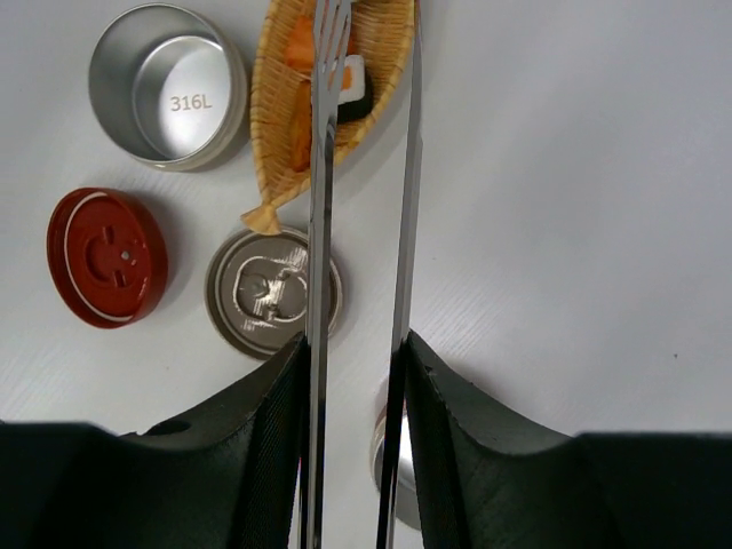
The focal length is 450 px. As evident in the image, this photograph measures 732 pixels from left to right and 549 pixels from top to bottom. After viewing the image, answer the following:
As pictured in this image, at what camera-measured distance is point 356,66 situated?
319 millimetres

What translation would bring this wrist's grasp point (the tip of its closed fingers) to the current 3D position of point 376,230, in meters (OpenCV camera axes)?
(0.013, -0.059, 0.218)

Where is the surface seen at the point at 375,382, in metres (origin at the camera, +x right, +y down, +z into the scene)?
(0.008, 0.090, 0.386)

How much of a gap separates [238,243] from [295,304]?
70 mm

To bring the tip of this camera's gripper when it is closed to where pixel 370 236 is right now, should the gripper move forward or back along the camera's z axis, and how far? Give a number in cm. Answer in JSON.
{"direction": "forward", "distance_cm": 22.0}

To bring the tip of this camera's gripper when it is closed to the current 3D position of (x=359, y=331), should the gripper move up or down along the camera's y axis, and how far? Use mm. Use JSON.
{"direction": "down", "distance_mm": 25}

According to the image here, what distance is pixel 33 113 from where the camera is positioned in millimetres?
379

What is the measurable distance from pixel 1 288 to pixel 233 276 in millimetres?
227

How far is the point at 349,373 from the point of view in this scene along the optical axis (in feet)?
1.270

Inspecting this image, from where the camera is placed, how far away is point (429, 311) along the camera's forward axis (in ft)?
1.223

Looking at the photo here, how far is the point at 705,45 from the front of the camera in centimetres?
32.6

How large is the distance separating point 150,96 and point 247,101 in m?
0.093

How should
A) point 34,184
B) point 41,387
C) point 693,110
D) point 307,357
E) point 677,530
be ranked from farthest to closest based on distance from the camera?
point 41,387 > point 34,184 > point 693,110 > point 307,357 > point 677,530

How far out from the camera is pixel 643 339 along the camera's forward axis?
14.14 inches

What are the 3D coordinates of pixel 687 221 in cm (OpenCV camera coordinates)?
(24.9, -4.4, 34.3)

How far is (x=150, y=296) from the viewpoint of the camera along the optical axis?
1.166 ft

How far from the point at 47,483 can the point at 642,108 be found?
408mm

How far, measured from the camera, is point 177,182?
37.7 cm

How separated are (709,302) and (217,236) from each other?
0.403 m

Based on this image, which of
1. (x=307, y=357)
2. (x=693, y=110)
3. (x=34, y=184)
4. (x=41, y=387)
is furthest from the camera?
(x=41, y=387)

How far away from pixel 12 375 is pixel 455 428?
49.5cm

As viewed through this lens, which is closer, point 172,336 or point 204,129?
point 204,129

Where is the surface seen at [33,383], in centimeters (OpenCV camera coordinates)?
(-31.4, 9.9, 41.8)

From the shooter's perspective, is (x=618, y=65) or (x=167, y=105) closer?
(x=618, y=65)

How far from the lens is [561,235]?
354 millimetres

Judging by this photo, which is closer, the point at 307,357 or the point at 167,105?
the point at 307,357

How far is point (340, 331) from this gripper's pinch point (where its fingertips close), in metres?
0.235
